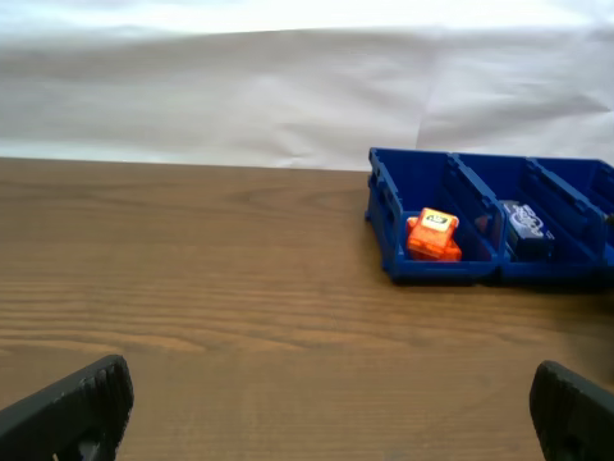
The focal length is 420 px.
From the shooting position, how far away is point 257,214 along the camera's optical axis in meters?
0.503

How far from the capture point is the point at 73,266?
1.303ft

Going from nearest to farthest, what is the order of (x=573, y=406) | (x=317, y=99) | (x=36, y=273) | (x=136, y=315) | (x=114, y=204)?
(x=573, y=406)
(x=136, y=315)
(x=36, y=273)
(x=114, y=204)
(x=317, y=99)

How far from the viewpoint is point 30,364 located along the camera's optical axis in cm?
29.9

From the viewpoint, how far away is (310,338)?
33.4 centimetres

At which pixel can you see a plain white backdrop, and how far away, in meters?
[178, 77], 0.557 meters

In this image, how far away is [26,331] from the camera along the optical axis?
1.070 ft

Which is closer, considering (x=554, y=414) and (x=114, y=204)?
(x=554, y=414)

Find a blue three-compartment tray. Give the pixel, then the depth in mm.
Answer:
(447, 272), 379 mm

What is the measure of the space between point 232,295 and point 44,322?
0.148m

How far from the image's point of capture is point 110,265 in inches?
15.83

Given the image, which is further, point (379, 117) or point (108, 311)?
point (379, 117)

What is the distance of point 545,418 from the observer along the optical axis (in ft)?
0.276

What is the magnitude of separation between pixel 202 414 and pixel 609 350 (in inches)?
13.06

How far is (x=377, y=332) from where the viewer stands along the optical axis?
1.131 ft

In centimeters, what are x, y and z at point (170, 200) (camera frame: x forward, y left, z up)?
(51.8, 16.7, 3.7)

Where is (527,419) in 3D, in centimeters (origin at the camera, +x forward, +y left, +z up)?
(27.9, -15.3, -13.1)

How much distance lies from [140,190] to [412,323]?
1.241ft

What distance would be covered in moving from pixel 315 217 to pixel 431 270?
17.3 centimetres
